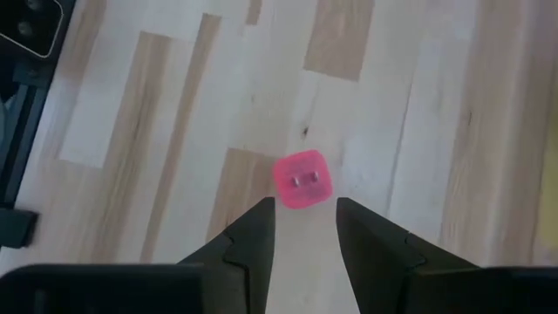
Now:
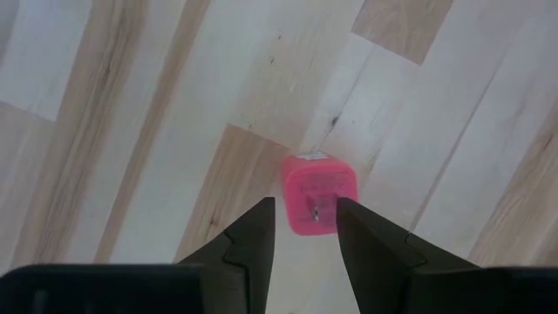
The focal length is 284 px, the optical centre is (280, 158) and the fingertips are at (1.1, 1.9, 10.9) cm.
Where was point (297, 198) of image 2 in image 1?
[285, 179]
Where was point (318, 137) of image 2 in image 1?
[296, 145]
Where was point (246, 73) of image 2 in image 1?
[236, 110]
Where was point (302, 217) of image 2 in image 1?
[291, 194]
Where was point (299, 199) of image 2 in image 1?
[287, 180]
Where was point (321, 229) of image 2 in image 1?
[307, 201]
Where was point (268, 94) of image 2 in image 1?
[254, 121]
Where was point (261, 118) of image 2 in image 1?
[252, 139]
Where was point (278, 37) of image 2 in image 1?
[255, 82]
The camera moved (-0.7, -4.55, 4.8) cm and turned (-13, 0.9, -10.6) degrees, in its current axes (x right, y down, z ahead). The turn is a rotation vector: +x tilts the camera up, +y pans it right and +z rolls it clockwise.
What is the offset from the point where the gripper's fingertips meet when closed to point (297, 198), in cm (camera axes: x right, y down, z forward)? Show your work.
In image 1: (285, 179)
Lens distortion: small
Without the rotation = (285, 179) rotated by (13, -0.9, 10.6) degrees = (283, 115)
Shift in y = 115 - 198 = -83 px
Pixels from centre = 115 - 158 = -43 px
Depth = (focal length * move down - pixels from centre * move ahead) / shift = (284 * (-4.55) - (-43) * 4.8) / (-83) = (-1292.2 - (-206.4)) / (-83) = -1085.8 / (-83) = 13.1 cm
Right of the camera = (x - centre x) * depth / focal length = (297 - 280) * 13.1 / 284 = 0.8 cm
Down from the camera = (y - centre y) * depth / focal length = (198 - 158) * 13.1 / 284 = 1.8 cm
Offset = (right, down, depth) - fingertips = (0.8, 1.8, 13.1) - (1.1, 1.9, 10.9) = (-0.3, -0.1, 2.2) cm
Between the fingers? no
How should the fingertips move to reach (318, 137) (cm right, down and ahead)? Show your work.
In image 1: (296, 145)
Lens distortion: small
Without the rotation = (296, 145) rotated by (13, -0.9, 10.6) degrees = (300, 82)
Shift in y = 82 - 137 = -55 px
Pixels from centre = 82 - 158 = -76 px
Depth = (focal length * move down - pixels from centre * move ahead) / shift = (284 * (-4.55) - (-76) * 4.8) / (-55) = (-1292.2 - (-364.8)) / (-55) = -927.4 / (-55) = 16.9 cm
Right of the camera = (x - centre x) * depth / focal length = (318 - 280) * 16.9 / 284 = 2.3 cm
Down from the camera = (y - centre y) * depth / focal length = (137 - 158) * 16.9 / 284 = -1.2 cm
Offset = (right, down, depth) - fingertips = (2.3, -1.2, 16.9) - (1.1, 1.9, 10.9) = (1.2, -3.1, 6.0) cm
Between the fingers? no
